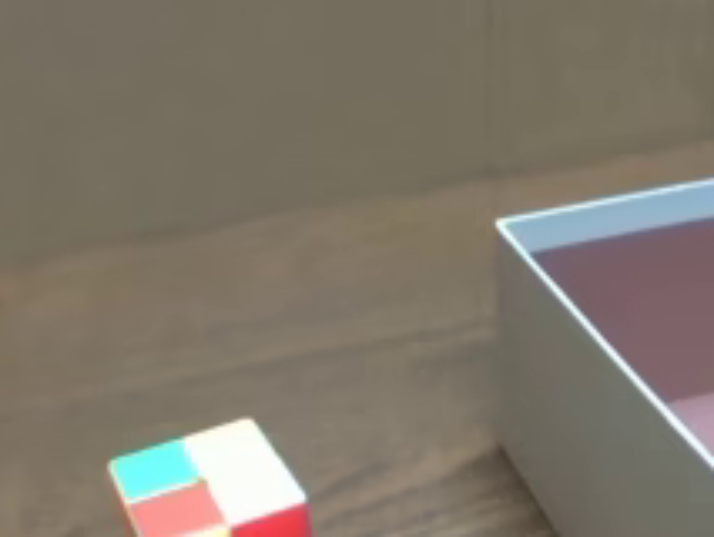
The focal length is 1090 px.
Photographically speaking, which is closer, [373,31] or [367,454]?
[367,454]

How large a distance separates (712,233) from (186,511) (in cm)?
21.3

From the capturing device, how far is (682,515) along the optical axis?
0.872 feet

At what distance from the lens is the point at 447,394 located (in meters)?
0.45

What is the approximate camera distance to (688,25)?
646mm

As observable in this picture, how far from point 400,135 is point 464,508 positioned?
0.950 feet

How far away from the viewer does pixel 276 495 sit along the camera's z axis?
0.32m

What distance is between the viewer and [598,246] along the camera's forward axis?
0.39 metres

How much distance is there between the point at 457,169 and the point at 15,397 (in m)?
0.29

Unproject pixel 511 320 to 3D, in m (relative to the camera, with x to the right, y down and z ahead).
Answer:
(0.052, 0.019, 0.374)

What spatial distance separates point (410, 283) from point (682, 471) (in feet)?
0.94

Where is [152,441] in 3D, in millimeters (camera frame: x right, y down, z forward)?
(-83, 70, 435)

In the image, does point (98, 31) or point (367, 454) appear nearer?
point (367, 454)

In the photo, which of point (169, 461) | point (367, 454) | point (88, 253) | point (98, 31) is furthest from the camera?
point (88, 253)

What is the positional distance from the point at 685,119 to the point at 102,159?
344mm

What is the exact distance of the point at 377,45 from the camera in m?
0.60

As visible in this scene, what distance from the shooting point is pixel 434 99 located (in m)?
0.62

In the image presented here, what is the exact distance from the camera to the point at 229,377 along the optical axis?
474 mm

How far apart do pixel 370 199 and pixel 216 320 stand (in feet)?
0.49

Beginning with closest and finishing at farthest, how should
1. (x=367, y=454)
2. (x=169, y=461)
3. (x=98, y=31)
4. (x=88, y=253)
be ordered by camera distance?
1. (x=169, y=461)
2. (x=367, y=454)
3. (x=98, y=31)
4. (x=88, y=253)

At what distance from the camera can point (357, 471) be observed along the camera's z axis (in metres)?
0.41

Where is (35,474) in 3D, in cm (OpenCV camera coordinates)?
(-12.7, 8.2, 41.9)
